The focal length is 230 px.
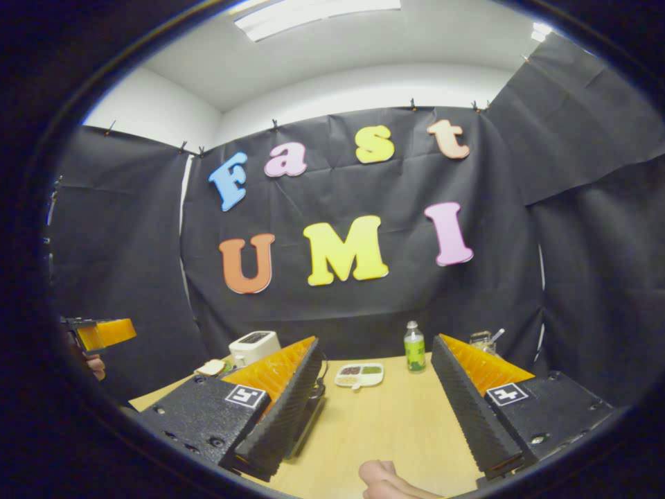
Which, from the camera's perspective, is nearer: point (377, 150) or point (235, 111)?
point (377, 150)

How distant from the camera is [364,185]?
1006mm

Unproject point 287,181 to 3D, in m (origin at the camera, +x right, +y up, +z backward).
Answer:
(-0.245, 0.392, -1.096)

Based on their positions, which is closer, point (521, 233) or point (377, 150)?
point (521, 233)

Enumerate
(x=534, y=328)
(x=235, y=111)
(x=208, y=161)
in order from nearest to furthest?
(x=534, y=328), (x=208, y=161), (x=235, y=111)

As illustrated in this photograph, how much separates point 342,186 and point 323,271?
46.0 centimetres

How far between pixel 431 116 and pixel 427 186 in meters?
0.538

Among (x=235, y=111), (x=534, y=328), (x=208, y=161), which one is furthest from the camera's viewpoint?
(x=235, y=111)

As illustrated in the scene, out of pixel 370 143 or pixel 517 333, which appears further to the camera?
pixel 370 143

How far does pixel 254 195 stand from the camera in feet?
3.629

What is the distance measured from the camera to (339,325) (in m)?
0.941

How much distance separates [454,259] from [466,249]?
73mm

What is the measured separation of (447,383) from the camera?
3.82 inches

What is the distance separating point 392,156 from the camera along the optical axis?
38.87 inches

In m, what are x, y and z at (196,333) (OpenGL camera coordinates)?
(-0.800, -0.513, -1.012)

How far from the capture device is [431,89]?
47.60 inches

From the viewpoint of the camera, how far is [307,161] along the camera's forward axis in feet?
3.600

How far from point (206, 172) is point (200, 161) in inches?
6.06

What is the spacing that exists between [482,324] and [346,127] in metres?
1.343

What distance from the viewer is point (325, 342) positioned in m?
0.946

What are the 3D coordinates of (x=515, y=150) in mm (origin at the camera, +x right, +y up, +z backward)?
(854, 570, -706)

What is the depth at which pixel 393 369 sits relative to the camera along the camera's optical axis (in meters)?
0.645

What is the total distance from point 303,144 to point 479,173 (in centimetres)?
93.5
